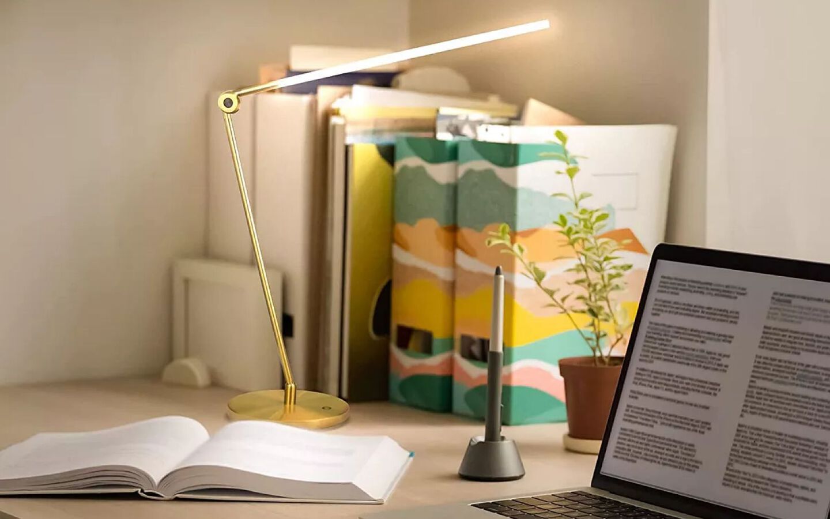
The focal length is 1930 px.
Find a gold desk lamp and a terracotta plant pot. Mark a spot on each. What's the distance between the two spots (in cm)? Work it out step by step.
Gold desk lamp: at (301, 398), depth ≈ 200.7 cm
Terracotta plant pot: at (588, 394), depth ≈ 183.2 cm
Gap across the image ≈ 28.4 cm
Depth gap = 200.7 - 183.2 = 17.5 cm
Straight-line distance = sqrt(gap across the image^2 + depth gap^2) = sqrt(28.4^2 + 17.5^2) = 33.4 cm
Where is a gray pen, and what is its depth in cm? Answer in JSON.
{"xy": [495, 360], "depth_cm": 172.1}
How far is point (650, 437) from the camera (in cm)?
158.2
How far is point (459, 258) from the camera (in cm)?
198.4
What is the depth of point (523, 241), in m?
1.925
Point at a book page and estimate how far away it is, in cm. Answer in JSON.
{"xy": [286, 452], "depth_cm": 169.5}
